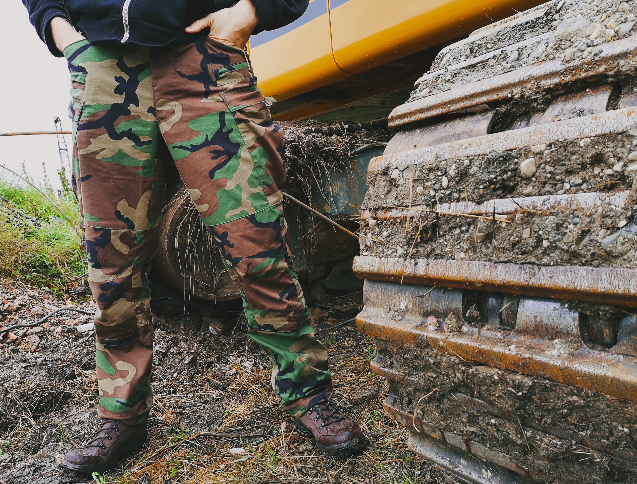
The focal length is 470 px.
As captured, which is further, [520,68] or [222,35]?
[222,35]

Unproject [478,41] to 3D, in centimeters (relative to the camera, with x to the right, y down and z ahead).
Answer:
(39, -49, 114)

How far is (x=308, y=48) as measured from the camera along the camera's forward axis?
2137 mm

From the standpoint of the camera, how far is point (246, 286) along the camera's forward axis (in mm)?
1605

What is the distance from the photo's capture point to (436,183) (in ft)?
3.23

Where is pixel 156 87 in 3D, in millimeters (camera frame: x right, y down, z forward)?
(-543, -519, 1569)

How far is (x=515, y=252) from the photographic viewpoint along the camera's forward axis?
2.75 feet

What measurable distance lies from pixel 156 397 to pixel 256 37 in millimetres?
1829

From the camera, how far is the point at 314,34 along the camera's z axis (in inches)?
82.2

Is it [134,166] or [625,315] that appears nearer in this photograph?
[625,315]

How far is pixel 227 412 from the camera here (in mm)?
1962

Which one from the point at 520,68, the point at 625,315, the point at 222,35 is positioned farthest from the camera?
the point at 222,35

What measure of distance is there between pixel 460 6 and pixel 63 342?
2534mm

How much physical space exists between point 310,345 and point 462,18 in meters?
1.28

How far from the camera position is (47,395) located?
2.12 meters

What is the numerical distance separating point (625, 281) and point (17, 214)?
5.42 metres

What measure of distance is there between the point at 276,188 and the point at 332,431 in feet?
2.80

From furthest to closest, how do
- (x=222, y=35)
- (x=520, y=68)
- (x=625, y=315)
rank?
(x=222, y=35), (x=520, y=68), (x=625, y=315)

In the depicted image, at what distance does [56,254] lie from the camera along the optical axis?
390 cm

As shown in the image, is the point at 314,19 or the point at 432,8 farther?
the point at 314,19

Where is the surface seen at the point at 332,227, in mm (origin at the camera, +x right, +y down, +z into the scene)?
(77, -84, 2650)

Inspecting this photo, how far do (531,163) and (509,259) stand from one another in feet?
0.59

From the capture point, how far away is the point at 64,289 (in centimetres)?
366
